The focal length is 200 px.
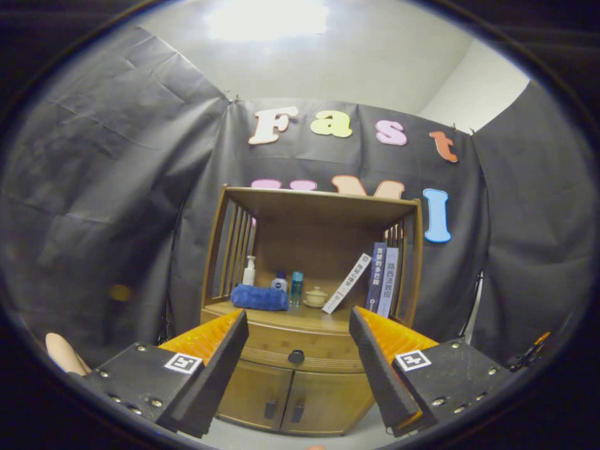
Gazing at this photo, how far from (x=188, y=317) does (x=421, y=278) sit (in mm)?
1074

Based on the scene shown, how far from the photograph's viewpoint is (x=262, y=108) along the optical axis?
1.208 metres

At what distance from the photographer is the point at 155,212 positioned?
705 millimetres

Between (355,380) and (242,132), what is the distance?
1430mm

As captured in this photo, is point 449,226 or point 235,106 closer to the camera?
point 449,226

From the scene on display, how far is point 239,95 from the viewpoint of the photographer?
1.371m

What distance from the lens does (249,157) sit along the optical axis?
1.048m

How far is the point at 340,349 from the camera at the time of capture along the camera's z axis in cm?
39.9

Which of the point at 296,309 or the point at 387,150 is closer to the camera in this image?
the point at 296,309

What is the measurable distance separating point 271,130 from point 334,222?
30.75 inches

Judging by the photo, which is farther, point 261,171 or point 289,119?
point 289,119

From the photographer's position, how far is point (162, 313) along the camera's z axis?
665 mm

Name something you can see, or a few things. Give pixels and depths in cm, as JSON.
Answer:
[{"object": "folded blue towel", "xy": [259, 297], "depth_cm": 54.9}, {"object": "shut wooden drawer", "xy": [296, 350], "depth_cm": 39.9}]

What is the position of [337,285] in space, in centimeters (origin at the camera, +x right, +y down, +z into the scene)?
(14.8, 27.7, 77.2)

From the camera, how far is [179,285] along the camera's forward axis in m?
0.759

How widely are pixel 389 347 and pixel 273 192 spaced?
51.5 cm

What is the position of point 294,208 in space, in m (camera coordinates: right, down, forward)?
(-0.017, -0.062, 0.662)

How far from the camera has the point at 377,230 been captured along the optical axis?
31.66 inches
